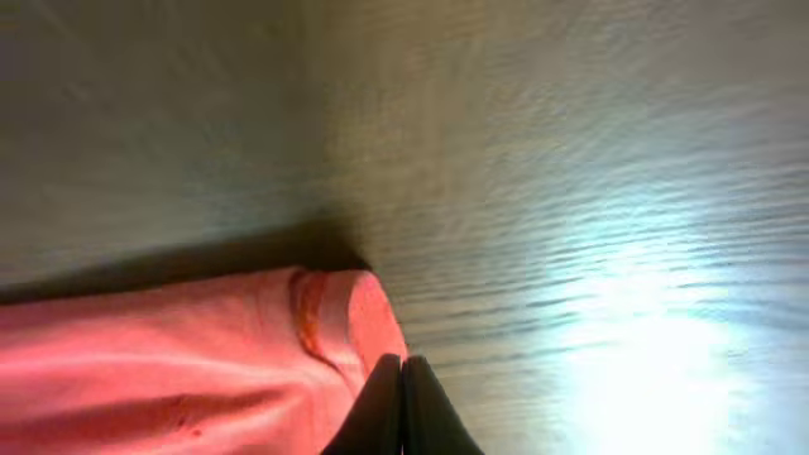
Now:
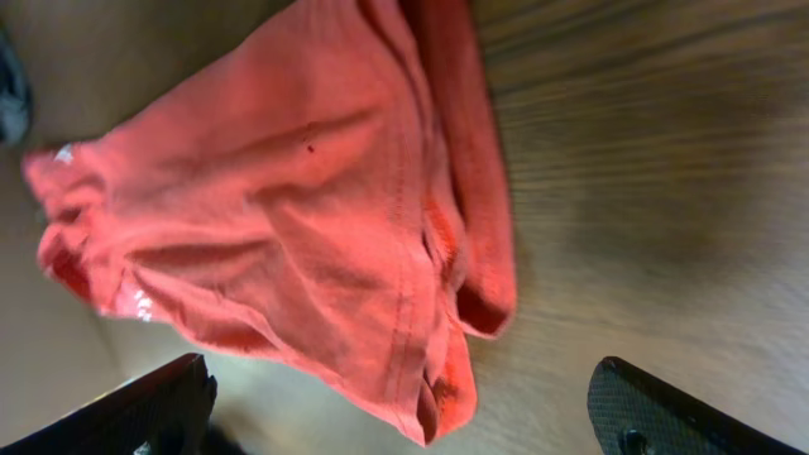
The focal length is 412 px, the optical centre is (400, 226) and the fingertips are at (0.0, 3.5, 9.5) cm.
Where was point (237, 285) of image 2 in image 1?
out of view
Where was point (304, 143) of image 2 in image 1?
[181, 428]
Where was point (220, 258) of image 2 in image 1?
out of view
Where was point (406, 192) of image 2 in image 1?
out of view
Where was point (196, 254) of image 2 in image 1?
out of view
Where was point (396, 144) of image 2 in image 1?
[324, 425]
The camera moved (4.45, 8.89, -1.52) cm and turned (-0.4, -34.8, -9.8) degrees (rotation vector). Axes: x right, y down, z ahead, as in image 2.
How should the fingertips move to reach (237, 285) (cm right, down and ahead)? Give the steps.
Same point in image 1: out of view, so can't triangulate
Depth by eye ≈ 23.5 cm
Right of the camera = (x − centre x) × depth / focal length = (237 − 400) × 23.5 / 412 = -9.3 cm
Down from the camera = (y − centre y) × depth / focal length = (285 − 226) × 23.5 / 412 = 3.4 cm
From the fingertips = (right, down, depth) − fingertips = (-9.3, 3.4, 23.5) − (0.0, 3.5, 9.5) = (-9.3, -0.1, 14.0) cm
Between the fingers? no
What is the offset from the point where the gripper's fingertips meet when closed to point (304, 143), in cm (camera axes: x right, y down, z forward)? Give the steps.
Same point in image 1: (181, 428)
Lens distortion: small
With the camera's turn undone = (181, 428) rotated by (0.4, 34.8, 9.8) degrees = (422, 384)
Disparity in y = 384 − 143 = 241 px
Pixels from centre = 384 − 226 = 158 px
Depth = (focal length × move down − pixels from centre × move ahead) / disparity = (412 × 8.89 − 158 × (-1.52)) / 241 = (3662.68 − (-240.16)) / 241 = 3902.84 / 241 = 16.2 cm
Right of the camera = (x − centre x) × depth / focal length = (304 − 400) × 16.2 / 412 = -3.8 cm
Down from the camera = (y − centre y) × depth / focal length = (143 − 226) × 16.2 / 412 = -3.3 cm
From the fingertips = (right, down, depth) − fingertips = (-3.8, -3.3, 16.2) − (0.0, 3.5, 9.5) = (-3.8, -6.8, 6.7) cm
Between the fingers? no
